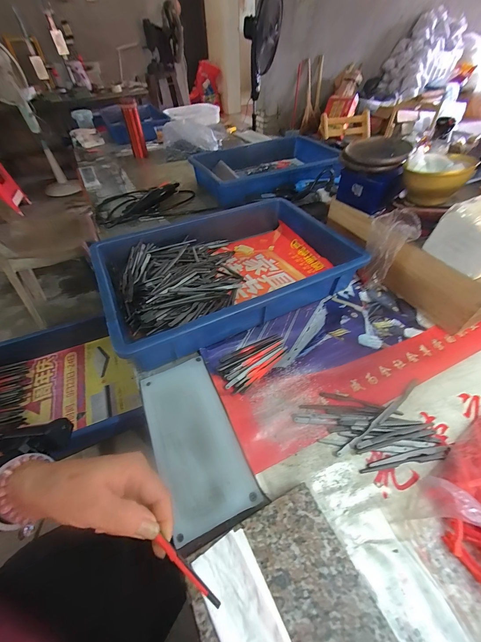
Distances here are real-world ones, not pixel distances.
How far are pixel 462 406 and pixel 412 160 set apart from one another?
0.388 metres

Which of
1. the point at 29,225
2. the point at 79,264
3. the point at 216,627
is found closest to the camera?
the point at 216,627

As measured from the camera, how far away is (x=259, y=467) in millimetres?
294

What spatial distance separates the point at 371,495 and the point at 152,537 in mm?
225

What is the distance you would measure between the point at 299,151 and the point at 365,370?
924mm

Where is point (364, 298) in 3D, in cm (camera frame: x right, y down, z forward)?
(22.7, -4.1, 47.4)

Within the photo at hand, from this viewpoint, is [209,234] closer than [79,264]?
Yes

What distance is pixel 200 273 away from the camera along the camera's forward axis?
46.3cm

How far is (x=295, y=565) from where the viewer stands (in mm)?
225

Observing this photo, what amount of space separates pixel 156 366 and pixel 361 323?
0.339 meters

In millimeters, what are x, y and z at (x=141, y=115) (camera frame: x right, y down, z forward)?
(-578, -1195, 1505)

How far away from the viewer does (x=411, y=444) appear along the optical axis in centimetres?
30.9

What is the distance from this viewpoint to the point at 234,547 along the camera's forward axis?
0.230 meters

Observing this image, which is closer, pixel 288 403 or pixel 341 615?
pixel 341 615

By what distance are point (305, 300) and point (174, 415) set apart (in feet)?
0.929

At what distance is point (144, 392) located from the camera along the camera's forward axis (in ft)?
1.159

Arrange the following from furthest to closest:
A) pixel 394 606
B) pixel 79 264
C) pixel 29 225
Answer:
pixel 79 264 → pixel 29 225 → pixel 394 606

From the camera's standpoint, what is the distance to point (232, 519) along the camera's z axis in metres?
0.259

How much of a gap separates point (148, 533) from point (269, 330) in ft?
0.967

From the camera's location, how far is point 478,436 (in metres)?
0.299

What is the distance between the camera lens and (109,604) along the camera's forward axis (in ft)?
1.068

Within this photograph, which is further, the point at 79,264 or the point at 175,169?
the point at 79,264

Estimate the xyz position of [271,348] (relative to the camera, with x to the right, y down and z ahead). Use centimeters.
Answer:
(4.7, 4.2, 39.5)
